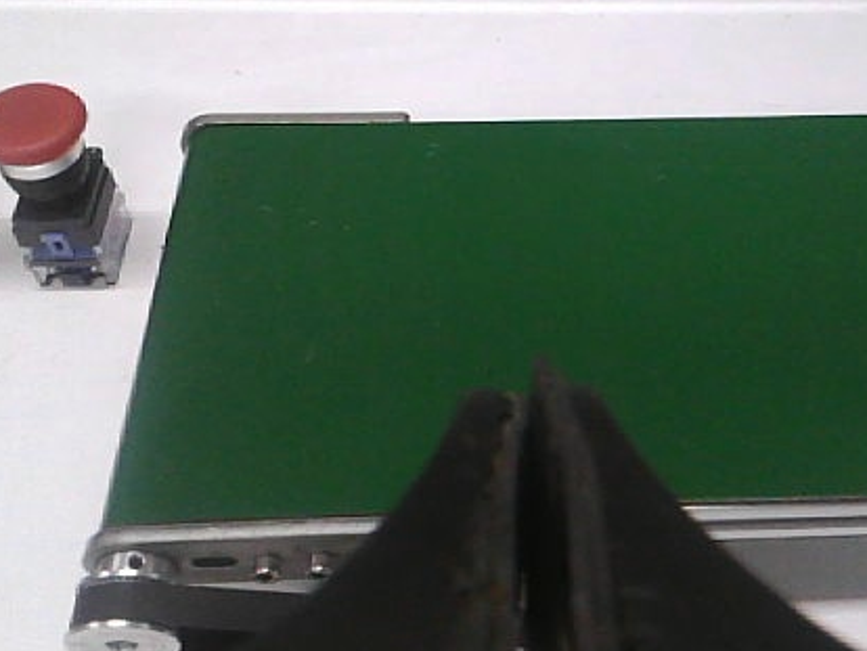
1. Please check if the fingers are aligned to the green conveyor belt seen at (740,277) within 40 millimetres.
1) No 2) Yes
1
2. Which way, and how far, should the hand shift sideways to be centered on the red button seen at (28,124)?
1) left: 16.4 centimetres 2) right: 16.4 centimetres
1
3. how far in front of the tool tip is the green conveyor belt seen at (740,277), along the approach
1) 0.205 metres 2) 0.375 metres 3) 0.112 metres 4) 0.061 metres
1
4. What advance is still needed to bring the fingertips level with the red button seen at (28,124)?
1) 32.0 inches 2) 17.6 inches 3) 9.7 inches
3
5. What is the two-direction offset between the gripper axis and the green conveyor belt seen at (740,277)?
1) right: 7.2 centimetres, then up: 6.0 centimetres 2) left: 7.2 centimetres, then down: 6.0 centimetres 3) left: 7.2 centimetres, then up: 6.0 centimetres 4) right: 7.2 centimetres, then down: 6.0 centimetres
4
